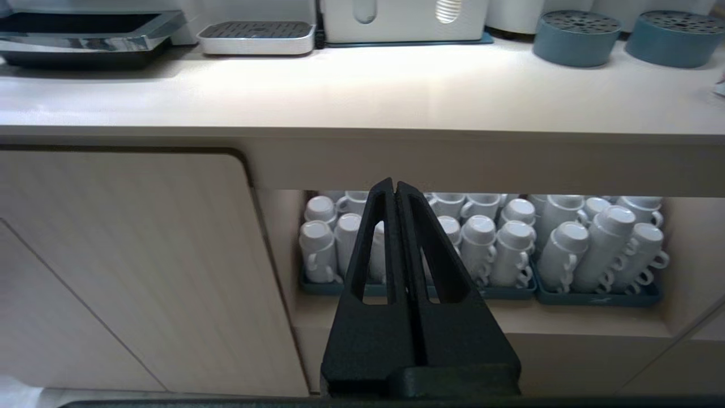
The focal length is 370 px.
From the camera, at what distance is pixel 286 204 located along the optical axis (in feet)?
2.356

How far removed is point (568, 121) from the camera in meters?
0.455

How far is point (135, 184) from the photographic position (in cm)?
51.2

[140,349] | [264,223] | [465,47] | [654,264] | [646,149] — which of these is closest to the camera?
[646,149]

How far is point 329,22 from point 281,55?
0.332 feet

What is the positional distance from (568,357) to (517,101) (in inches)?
26.56

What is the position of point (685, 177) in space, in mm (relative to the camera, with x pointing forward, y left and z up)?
(479, -422, 40)

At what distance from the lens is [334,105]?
0.492 m

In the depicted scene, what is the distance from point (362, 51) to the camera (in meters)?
0.635

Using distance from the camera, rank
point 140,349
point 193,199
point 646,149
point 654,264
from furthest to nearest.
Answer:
point 140,349
point 654,264
point 193,199
point 646,149

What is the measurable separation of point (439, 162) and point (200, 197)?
0.334 metres

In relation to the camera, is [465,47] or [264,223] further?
[465,47]

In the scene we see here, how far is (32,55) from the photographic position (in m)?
0.577

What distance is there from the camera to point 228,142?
474 millimetres

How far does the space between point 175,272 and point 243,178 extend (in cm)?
27.9

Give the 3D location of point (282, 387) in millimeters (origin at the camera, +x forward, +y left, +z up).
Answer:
(997, 215, -485)

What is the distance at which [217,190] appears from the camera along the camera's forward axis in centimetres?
51.2

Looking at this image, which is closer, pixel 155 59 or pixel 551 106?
pixel 551 106

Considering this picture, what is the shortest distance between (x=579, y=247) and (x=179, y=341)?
0.898m

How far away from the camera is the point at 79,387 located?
3.553 feet

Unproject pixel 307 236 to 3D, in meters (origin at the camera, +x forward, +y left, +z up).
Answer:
(0.765, 0.112, -0.058)

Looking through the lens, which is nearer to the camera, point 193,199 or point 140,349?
point 193,199

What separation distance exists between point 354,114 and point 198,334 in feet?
2.056
